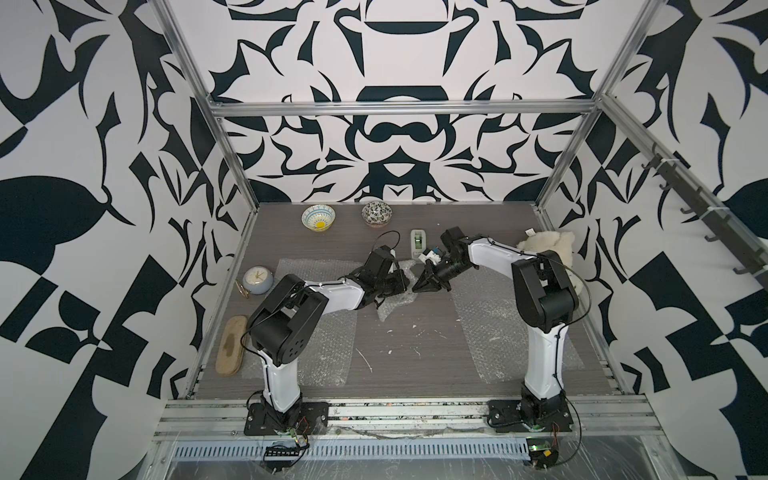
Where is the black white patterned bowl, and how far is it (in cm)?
(376, 214), 116.4 cm
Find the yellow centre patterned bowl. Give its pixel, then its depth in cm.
(319, 218), 116.3 cm
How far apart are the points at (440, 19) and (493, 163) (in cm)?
53.6
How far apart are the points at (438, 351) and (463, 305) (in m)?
0.170
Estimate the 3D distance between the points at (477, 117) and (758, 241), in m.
0.702
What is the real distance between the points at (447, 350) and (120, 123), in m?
0.957
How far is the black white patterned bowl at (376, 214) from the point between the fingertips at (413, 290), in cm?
36.5
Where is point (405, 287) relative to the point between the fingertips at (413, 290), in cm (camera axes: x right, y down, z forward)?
-3.0, -2.3, -8.0
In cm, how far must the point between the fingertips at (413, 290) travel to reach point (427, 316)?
9.2
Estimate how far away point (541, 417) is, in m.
0.654
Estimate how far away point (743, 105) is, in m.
0.571
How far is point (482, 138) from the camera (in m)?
1.054
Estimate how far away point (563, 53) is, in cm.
84.6
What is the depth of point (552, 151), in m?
1.093
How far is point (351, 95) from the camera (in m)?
0.933
